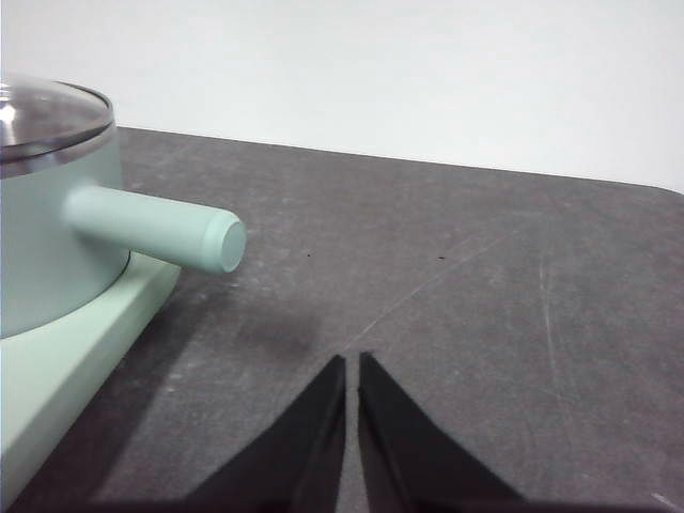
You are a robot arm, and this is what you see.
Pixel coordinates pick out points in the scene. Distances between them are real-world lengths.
how far apart point (369, 126) and point (264, 88)
Reply in plain English.
I'd say 16.0 cm.

Depth estimate for point (369, 126), please. Reply in plain English.
Somewhere near 70.8 cm.

Check whether point (185, 419) lies at a greater depth than point (264, 88).
no

Are the camera and point (113, 401) more than 60 cm apart?
no

farther from camera: point (58, 330) than point (546, 294)?
no

If I'm looking through this camera, how far away is point (367, 320)? Reply in plain English.
Depth: 36.7 cm.

dist point (58, 330) to point (367, 320)? Reply in plain English.
They're about 20.2 cm apart.

How far apart, point to point, are point (185, 419) and point (546, 294)? Reply in plain English.
I'd say 31.1 cm.

